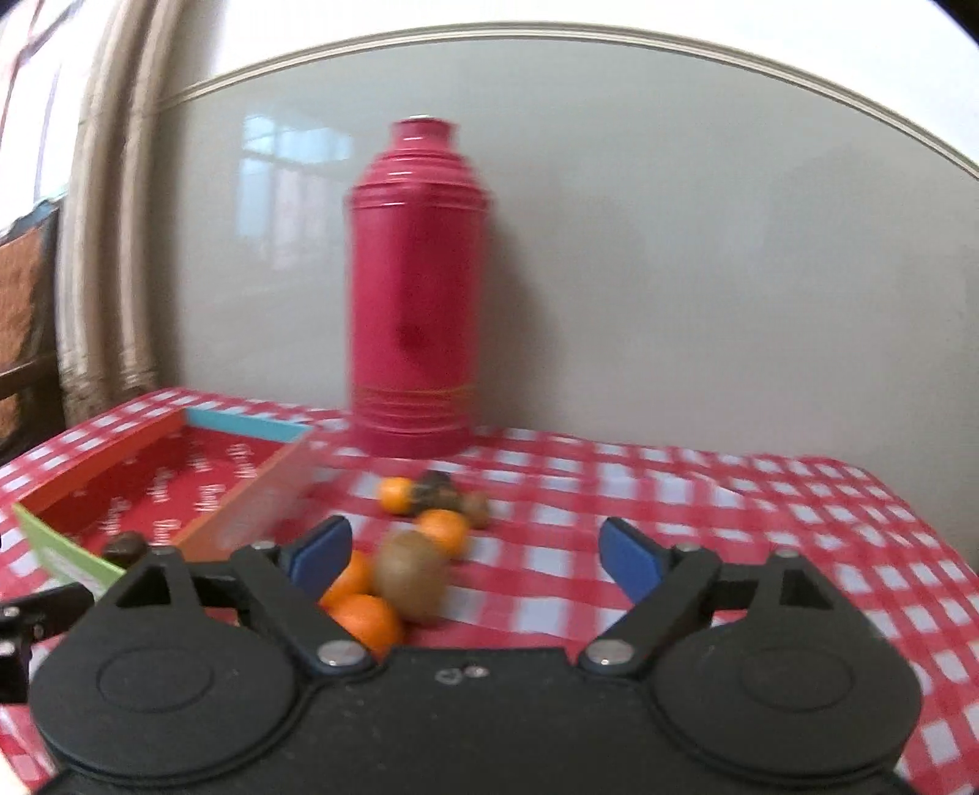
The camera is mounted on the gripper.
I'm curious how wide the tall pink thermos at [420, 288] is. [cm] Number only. 13.8
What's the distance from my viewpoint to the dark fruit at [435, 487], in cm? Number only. 36.2
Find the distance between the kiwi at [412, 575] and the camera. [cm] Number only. 24.3
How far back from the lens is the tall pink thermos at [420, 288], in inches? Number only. 15.8
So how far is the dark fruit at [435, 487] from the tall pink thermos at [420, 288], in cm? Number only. 17.8
